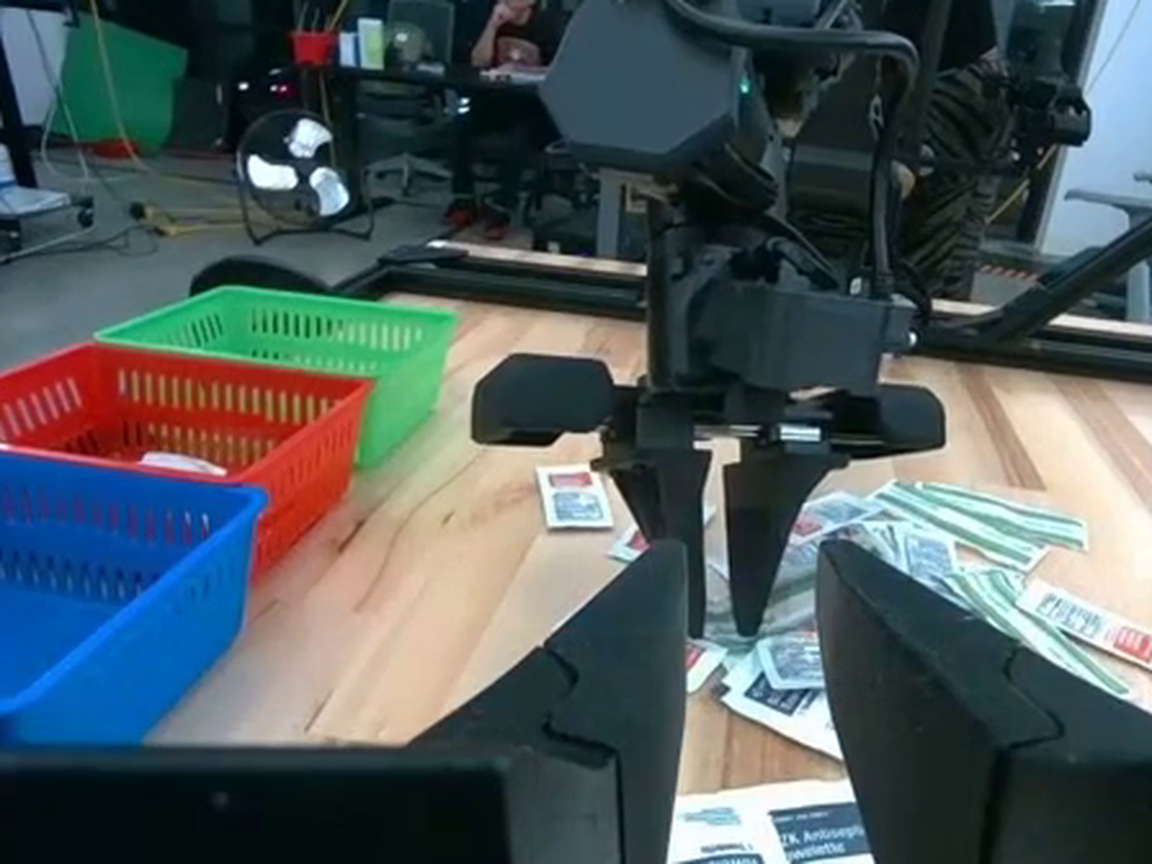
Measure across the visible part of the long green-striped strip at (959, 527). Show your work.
Physical span ≈ 8.7 cm
Opposite edges: (876, 493), (1038, 561)
Span in pixels = √((1038 - 876)² + (561 - 493)²) = 176 px
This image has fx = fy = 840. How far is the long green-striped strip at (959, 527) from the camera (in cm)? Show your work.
Depth = focal length × physical span / span in pixels = 840 × 8.7 / 176 = 41.5 cm
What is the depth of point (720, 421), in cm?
31.8
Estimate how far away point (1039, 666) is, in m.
0.071
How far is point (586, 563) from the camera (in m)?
0.372
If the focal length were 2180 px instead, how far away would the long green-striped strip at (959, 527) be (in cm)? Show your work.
Depth = focal length × physical span / span in pixels = 2180 × 8.7 / 176 = 107.8 cm
